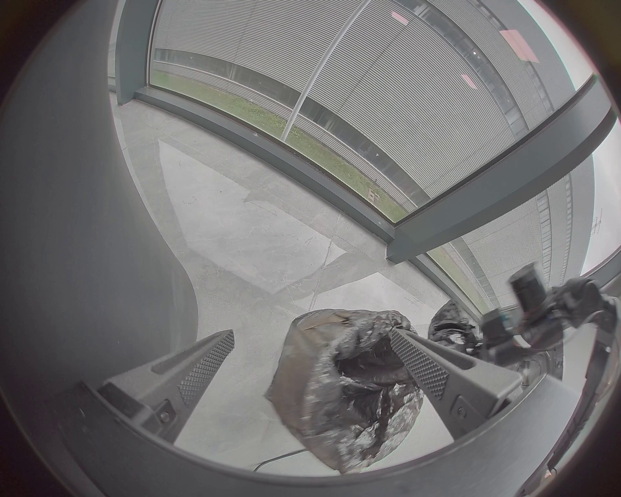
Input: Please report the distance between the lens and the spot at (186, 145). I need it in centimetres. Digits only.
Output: 42.2
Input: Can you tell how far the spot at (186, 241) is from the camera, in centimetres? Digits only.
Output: 34.4
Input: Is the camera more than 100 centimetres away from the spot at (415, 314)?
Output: no
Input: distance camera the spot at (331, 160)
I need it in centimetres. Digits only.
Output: 58.8
